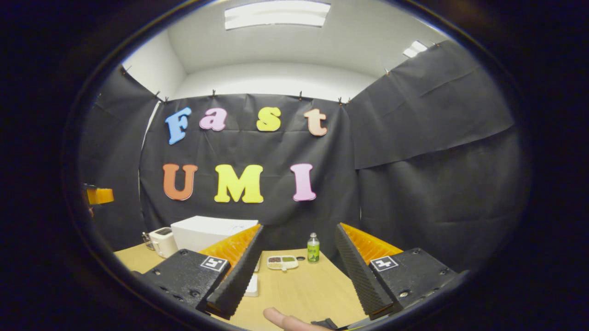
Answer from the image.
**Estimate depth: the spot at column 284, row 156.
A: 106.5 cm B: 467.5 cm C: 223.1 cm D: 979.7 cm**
A: 106.5 cm

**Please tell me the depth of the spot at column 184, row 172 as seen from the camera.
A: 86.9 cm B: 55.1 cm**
A: 86.9 cm

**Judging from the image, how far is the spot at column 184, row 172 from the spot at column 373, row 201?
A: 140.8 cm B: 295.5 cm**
A: 140.8 cm

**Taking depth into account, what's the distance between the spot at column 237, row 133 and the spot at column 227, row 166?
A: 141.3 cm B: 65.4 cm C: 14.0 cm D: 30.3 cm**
D: 30.3 cm

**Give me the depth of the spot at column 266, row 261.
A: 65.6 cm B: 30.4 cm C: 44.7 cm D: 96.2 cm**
A: 65.6 cm

